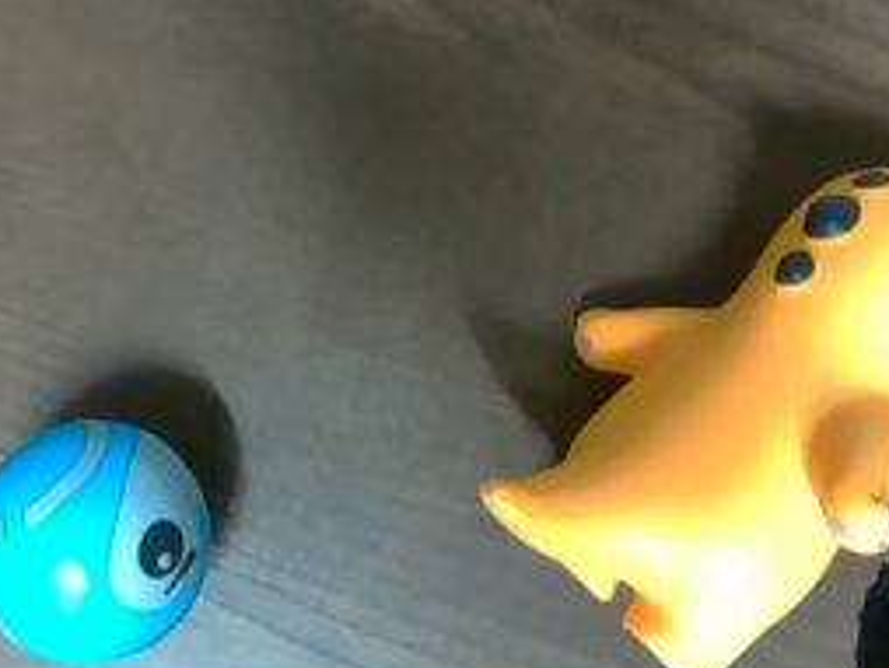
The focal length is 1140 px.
How wide do my fingers need to spread to hold the blue ball? A rough figure will do. ~6 centimeters
Tell me how far it is between the blue ball at (92, 526) and the yellow dinosaur toy at (733, 470). A rough figure will do. ~15 centimeters
At what distance from the camera does the blue ball appear? A rough figure will do. ~26 centimeters
